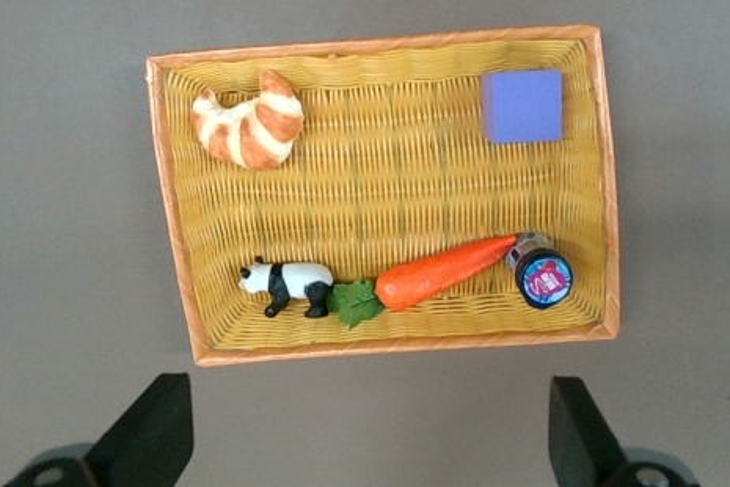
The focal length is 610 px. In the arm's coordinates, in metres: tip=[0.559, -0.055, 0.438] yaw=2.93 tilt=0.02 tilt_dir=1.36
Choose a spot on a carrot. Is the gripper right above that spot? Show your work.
Carrot: at (441, 272)
Going straight down, the gripper lands at: (398, 199)
Error right in the image: about 0.040 m
Error up in the image: about -0.068 m
Image right, in the arm's axes = (cos(yaw), sin(yaw)) = (cos(2.93), sin(2.93)) = (-0.978, 0.210)
Image up, in the arm's axes = (-sin(yaw), cos(yaw)) = (-0.210, -0.978)
Move = error right * image right + error up * image up = 0.040 * (-0.978, 0.210) + (-0.068) * (-0.210, -0.978) = (-0.025, 0.075) m
New position = tip + move = (0.559, -0.055) + (-0.025, 0.075) = (0.534, 0.020) m
Length of the move = sqrt((-0.025)^2 + 0.075^2) = 0.079 m
Lined up (within 0.02 m)? 0.079 >= 0.02, so no
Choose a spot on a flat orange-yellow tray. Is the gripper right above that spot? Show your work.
Flat orange-yellow tray: at (386, 44)
Going straight down, the gripper lands at: (398, 199)
Error right in the image: about -0.006 m
Error up in the image: about 0.143 m
Image right, in the arm's axes = (cos(yaw), sin(yaw)) = (cos(2.93), sin(2.93)) = (-0.978, 0.210)
Image up, in the arm's axes = (-sin(yaw), cos(yaw)) = (-0.210, -0.978)
Move = error right * image right + error up * image up = -0.006 * (-0.978, 0.210) + 0.143 * (-0.210, -0.978) = (-0.024, -0.141) m
New position = tip + move = (0.559, -0.055) + (-0.024, -0.141) = (0.535, -0.196) m
Length of the move = sqrt((-0.024)^2 + (-0.141)^2) = 0.143 m
Lined up (within 0.02 m)? 0.143 >= 0.02, so no
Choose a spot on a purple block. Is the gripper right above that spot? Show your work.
Purple block: at (523, 106)
Going straight down, the gripper lands at: (398, 199)
Error right in the image: about 0.111 m
Error up in the image: about 0.087 m
Image right, in the arm's axes = (cos(yaw), sin(yaw)) = (cos(2.93), sin(2.93)) = (-0.978, 0.210)
Image up, in the arm's axes = (-sin(yaw), cos(yaw)) = (-0.210, -0.978)
Move = error right * image right + error up * image up = 0.111 * (-0.978, 0.210) + 0.087 * (-0.210, -0.978) = (-0.127, -0.062) m
New position = tip + move = (0.559, -0.055) + (-0.127, -0.062) = (0.432, -0.117) m
Length of the move = sqrt((-0.127)^2 + (-0.062)^2) = 0.141 m
Lined up (within 0.02 m)? 0.141 >= 0.02, so no
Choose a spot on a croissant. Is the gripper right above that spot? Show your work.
Croissant: at (247, 118)
Going straight down, the gripper lands at: (398, 199)
Error right in the image: about -0.133 m
Error up in the image: about 0.082 m
Image right, in the arm's axes = (cos(yaw), sin(yaw)) = (cos(2.93), sin(2.93)) = (-0.978, 0.210)
Image up, in the arm's axes = (-sin(yaw), cos(yaw)) = (-0.210, -0.978)
Move = error right * image right + error up * image up = -0.133 * (-0.978, 0.210) + 0.082 * (-0.210, -0.978) = (0.113, -0.108) m
New position = tip + move = (0.559, -0.055) + (0.113, -0.108) = (0.672, -0.163) m
Length of the move = sqrt(0.113^2 + (-0.108)^2) = 0.156 m
Lined up (within 0.02 m)? 0.156 >= 0.02, so no
